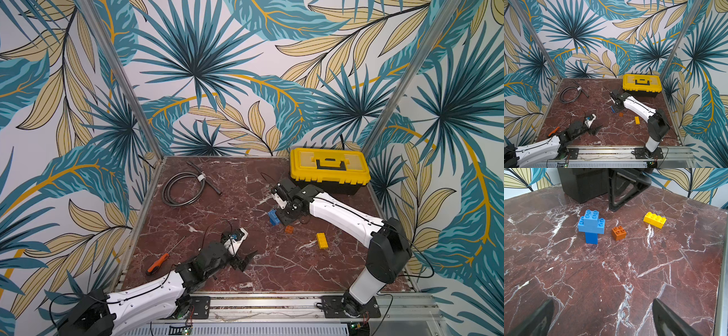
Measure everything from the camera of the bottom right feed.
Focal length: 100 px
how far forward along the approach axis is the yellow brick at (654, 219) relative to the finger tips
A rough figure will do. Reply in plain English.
Along the tool axis, the yellow brick at (654, 219) sits beyond the tool tip by 270 millimeters.
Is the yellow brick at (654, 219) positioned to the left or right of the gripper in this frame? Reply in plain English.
The yellow brick at (654, 219) lies to the gripper's right.
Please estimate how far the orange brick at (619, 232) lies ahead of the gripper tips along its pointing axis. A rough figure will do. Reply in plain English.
Along where the gripper points, the separation between its tips and the orange brick at (619, 232) is 204 millimeters.
